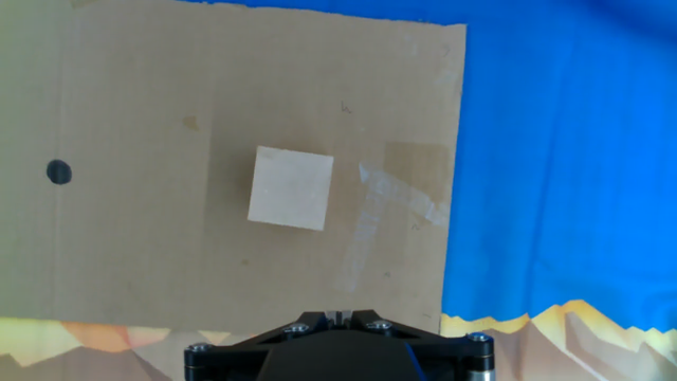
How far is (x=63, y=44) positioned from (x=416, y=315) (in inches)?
15.50

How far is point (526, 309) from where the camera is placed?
17.78 inches

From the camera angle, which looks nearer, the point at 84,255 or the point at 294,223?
the point at 294,223

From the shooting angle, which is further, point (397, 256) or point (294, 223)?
point (397, 256)

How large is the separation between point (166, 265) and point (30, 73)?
0.203 metres

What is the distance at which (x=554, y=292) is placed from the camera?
0.452 metres

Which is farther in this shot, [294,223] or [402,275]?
[402,275]

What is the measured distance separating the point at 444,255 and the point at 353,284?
88mm

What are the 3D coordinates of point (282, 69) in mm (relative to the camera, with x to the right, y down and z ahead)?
(-53, -113, 423)

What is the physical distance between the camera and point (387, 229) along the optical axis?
1.434ft

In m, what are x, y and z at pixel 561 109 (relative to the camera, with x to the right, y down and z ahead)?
(0.201, -0.081, 0.441)

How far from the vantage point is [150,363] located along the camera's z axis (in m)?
0.440

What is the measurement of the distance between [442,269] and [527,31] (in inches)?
9.04

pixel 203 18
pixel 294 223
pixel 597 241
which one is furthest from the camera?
pixel 597 241

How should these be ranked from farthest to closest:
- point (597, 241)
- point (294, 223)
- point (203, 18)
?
point (597, 241), point (203, 18), point (294, 223)

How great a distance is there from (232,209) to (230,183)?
23 mm

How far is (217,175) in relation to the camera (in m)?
0.426

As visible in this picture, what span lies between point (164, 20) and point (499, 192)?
1.102 feet

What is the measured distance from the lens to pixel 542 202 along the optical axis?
0.446 metres

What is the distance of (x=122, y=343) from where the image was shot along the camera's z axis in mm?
437

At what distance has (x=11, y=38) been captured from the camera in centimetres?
41.2

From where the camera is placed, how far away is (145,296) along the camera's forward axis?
0.432 m

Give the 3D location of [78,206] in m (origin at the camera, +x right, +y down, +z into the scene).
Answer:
(-0.233, 0.008, 0.423)
